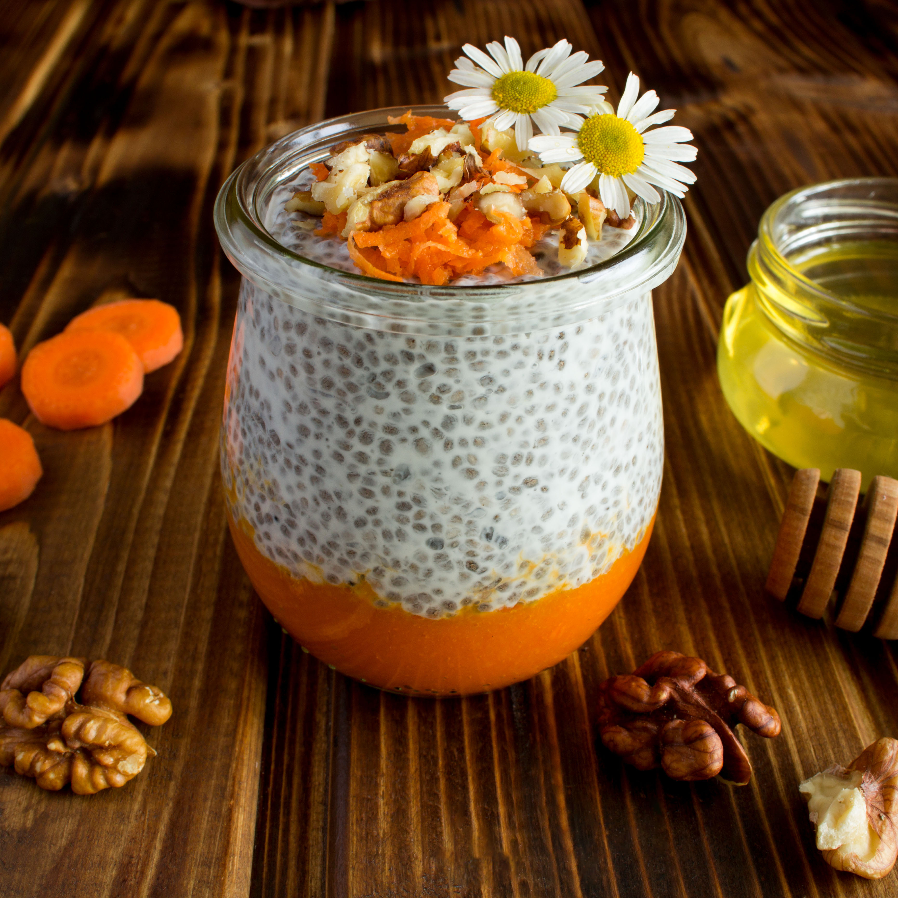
distance from camera to the walnut piece @ (681, 718) - 23 cm
distance from camera to the layered dessert in jar @ (441, 396) - 19 cm
Euclidean the white creamy layer @ (444, 452)–the jar rim @ (412, 295) - 2 cm
camera range to the white creamy layer @ (444, 452) - 20 cm
